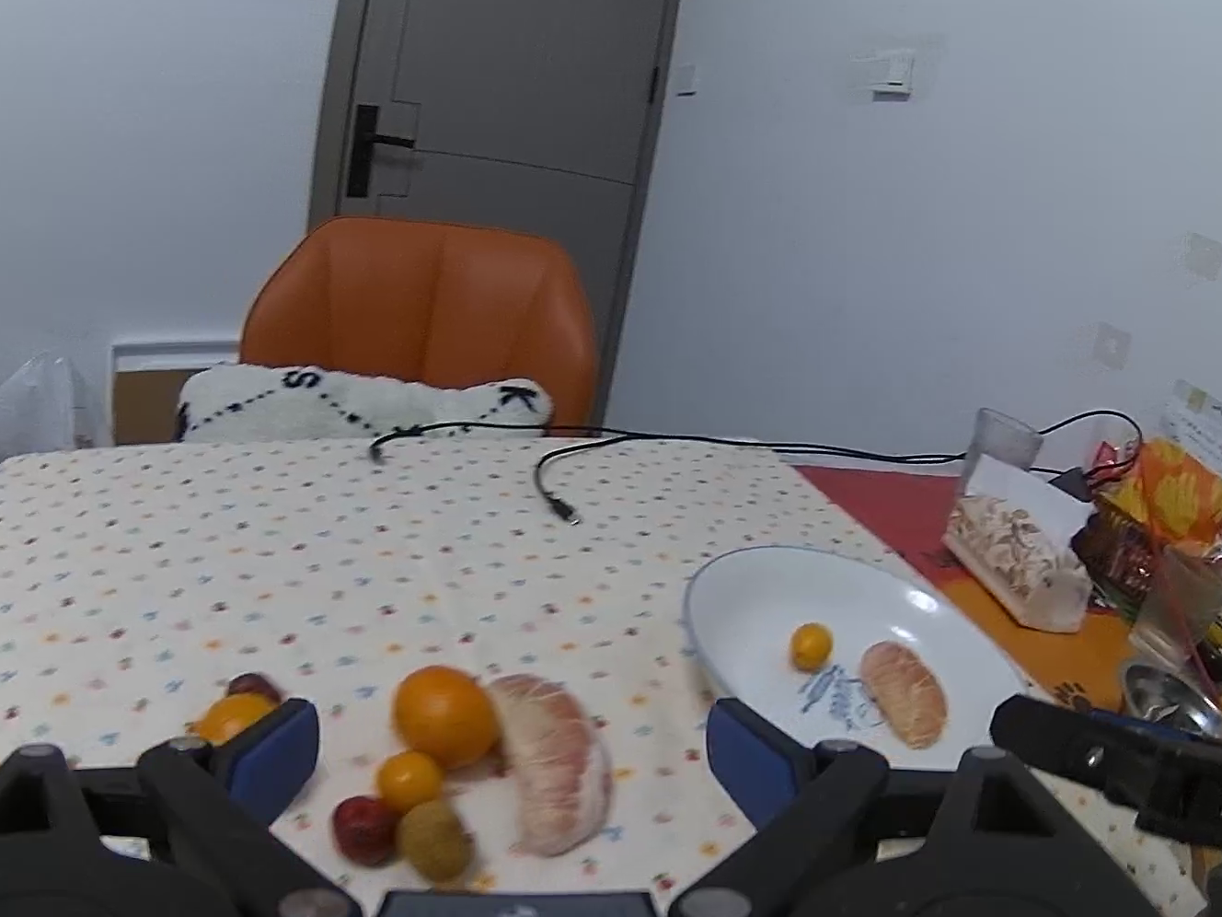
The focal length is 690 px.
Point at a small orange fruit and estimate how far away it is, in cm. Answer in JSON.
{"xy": [443, 713], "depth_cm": 24.8}
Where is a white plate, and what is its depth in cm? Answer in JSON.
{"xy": [745, 600], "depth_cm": 37.1}
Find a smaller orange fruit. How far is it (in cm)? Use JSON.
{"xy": [409, 780], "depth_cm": 23.1}
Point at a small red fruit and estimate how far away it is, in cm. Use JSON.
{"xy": [363, 825], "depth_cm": 21.4}
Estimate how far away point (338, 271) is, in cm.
86.8
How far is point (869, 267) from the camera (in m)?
1.037
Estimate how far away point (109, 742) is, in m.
0.239
